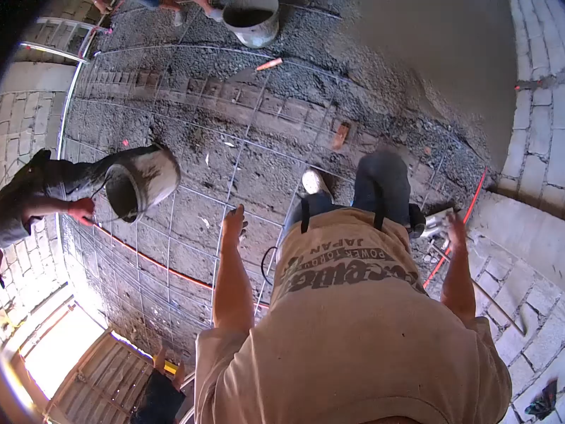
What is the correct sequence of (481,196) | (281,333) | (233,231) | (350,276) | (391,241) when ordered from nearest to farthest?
(281,333)
(350,276)
(391,241)
(233,231)
(481,196)

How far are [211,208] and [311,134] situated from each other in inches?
32.13

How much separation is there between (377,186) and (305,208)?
191 millimetres

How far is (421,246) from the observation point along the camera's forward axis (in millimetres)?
1300

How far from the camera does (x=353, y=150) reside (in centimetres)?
118.7

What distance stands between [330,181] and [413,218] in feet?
2.65

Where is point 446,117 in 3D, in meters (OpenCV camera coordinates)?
(0.999, -0.608, 0.968)

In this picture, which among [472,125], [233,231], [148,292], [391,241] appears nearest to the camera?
[391,241]

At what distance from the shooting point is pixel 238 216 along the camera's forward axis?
0.63m

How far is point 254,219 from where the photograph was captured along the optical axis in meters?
1.41

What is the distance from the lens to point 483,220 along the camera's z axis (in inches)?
39.22

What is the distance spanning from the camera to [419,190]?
117.1 centimetres

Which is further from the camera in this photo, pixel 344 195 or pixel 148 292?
pixel 148 292

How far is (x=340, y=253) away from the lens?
33.6 centimetres

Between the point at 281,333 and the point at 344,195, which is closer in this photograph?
the point at 281,333

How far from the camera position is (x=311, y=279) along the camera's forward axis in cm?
29.6

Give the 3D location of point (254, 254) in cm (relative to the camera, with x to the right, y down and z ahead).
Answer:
(-19.2, 29.3, 147.1)

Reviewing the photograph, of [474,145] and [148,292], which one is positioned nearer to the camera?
[474,145]

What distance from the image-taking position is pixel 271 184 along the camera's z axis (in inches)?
52.85

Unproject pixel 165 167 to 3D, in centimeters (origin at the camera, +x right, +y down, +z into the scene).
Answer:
(-63.2, -23.7, 102.5)

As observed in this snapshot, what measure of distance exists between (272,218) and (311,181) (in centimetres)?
35.3

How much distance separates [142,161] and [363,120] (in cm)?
120.2

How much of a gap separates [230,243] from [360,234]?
1.070 feet
